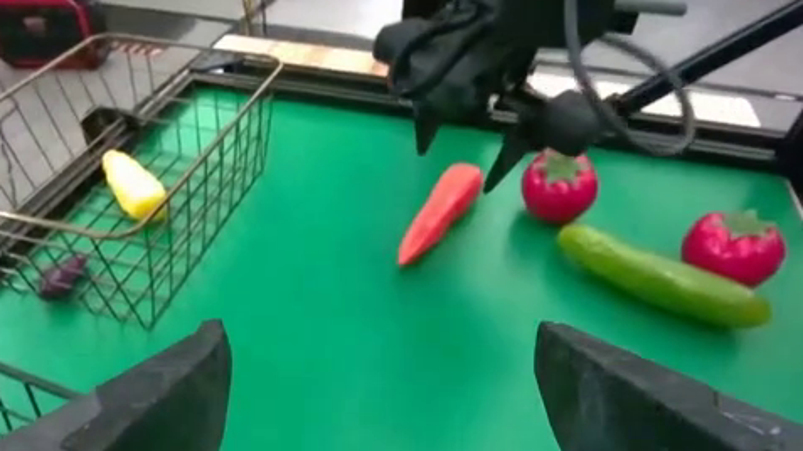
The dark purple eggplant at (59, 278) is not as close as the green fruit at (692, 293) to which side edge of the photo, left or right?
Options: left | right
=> right
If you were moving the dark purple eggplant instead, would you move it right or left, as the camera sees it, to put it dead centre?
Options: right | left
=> right
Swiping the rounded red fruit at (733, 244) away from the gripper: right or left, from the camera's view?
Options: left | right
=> right
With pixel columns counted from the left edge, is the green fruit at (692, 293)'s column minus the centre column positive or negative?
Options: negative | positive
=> positive
